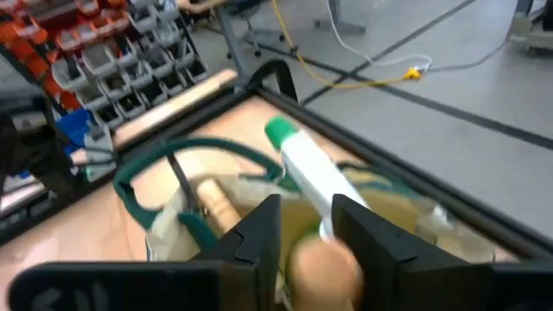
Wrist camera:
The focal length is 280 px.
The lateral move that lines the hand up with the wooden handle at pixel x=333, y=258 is 0.2 inches to the right.
